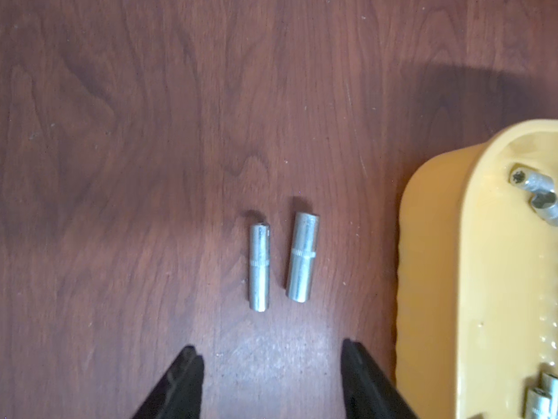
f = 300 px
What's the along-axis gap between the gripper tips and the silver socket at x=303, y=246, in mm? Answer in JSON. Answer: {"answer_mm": 77}
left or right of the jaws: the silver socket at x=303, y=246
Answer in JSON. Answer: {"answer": "right"}
